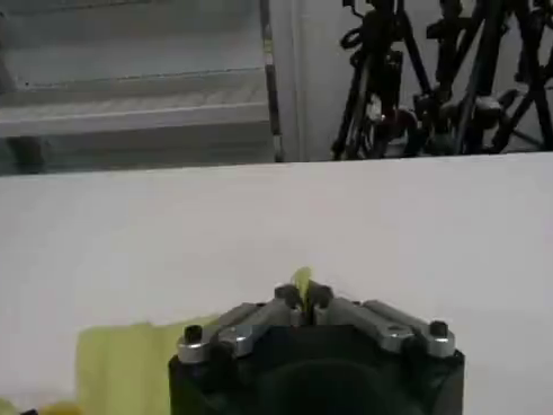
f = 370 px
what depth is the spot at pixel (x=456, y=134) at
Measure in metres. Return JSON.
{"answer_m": 0.900}
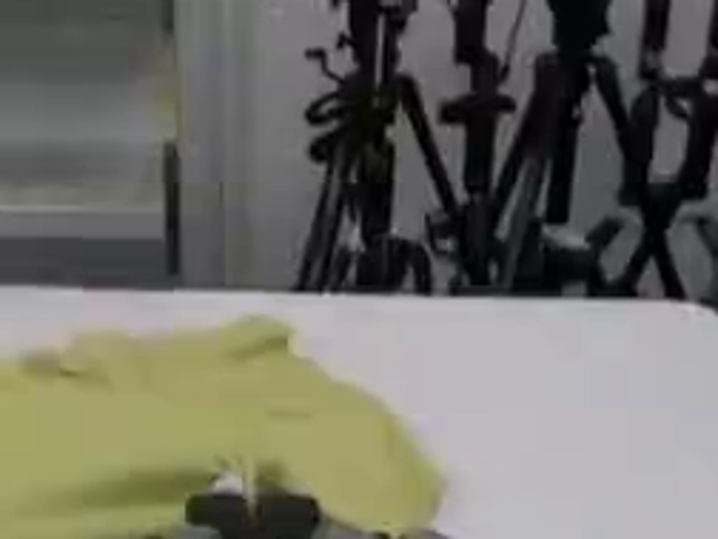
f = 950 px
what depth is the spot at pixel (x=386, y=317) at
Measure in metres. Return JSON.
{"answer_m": 0.714}
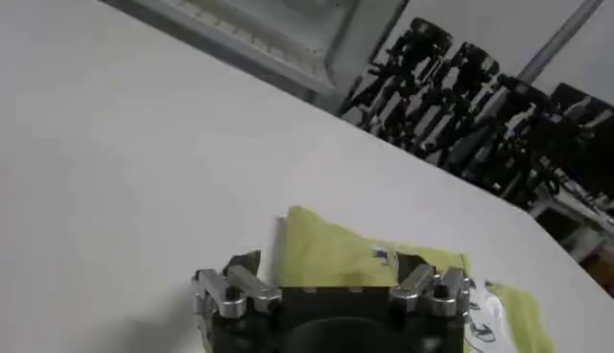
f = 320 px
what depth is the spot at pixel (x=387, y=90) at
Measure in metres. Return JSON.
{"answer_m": 1.185}
